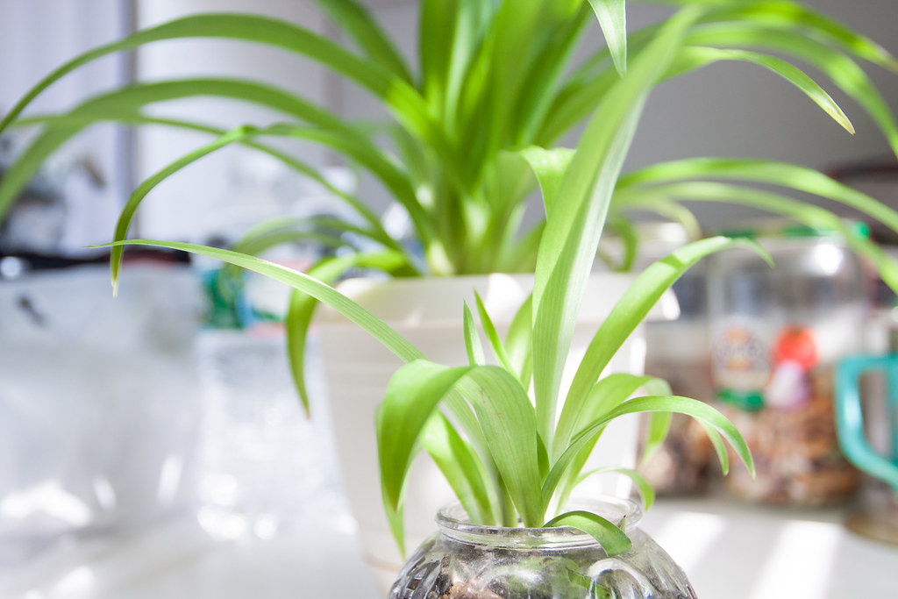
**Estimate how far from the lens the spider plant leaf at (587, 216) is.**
About 29.8 cm.

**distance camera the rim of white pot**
Depth: 39.2 cm.

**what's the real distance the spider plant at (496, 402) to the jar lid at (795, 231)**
I'd say 37.0 cm.

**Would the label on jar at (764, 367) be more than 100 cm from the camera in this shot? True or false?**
false

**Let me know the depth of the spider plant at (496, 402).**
The spider plant at (496, 402) sits about 30.2 cm away.

